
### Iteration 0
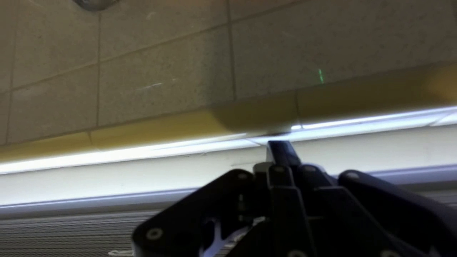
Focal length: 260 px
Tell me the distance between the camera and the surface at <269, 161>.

The depth is 5.8 in.

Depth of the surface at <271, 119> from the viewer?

I'd say 5.7 in.


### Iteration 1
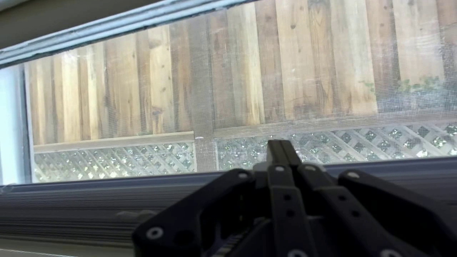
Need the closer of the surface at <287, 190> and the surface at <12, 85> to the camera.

Looks like the surface at <287, 190>.

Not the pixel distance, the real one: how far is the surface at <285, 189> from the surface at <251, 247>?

I'd say 1.1 in.

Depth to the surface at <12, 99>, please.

Estimated at 22.2 in.

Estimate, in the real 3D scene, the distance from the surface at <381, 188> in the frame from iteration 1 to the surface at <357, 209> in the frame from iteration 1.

That's roughly 1.1 in.

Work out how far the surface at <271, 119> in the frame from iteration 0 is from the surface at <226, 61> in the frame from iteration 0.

It comes to 1.8 in.

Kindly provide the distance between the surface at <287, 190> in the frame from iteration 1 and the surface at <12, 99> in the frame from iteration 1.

It comes to 26.7 in.

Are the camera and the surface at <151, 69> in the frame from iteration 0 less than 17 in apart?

Yes

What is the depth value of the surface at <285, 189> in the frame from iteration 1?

The depth is 4.0 in.

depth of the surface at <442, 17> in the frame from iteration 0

4.7 in or so.

